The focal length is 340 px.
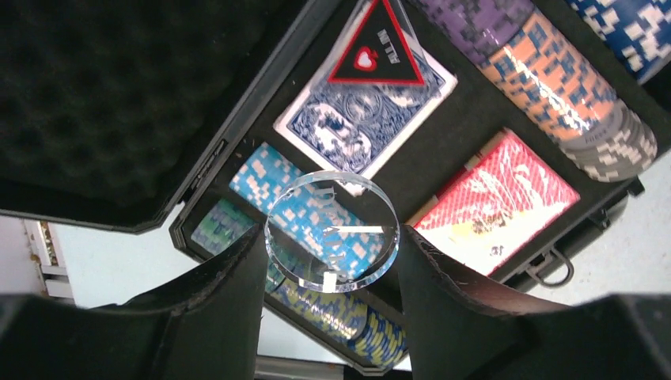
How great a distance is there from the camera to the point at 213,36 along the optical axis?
0.189 m

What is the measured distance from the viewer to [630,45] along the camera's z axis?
6.97 inches

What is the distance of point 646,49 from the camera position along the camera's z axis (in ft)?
0.578

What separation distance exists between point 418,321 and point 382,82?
0.126m

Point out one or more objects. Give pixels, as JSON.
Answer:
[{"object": "smooth clear disc", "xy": [331, 225]}]

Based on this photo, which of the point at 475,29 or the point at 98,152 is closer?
the point at 475,29

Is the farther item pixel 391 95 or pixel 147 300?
pixel 391 95

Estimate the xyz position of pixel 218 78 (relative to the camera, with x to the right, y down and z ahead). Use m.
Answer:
(-0.072, -0.068, 0.204)

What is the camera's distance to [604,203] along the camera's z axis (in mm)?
216

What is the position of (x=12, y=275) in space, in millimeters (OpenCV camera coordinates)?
(-351, 90, 364)

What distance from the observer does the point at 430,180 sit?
0.215m

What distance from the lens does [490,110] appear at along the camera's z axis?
0.654 ft

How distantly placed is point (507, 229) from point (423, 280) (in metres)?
0.148

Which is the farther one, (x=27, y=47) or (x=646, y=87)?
(x=646, y=87)

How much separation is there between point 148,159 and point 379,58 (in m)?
0.161

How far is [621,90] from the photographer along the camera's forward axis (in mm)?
191

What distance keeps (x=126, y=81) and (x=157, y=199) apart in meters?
0.082

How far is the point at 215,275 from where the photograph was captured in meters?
0.090
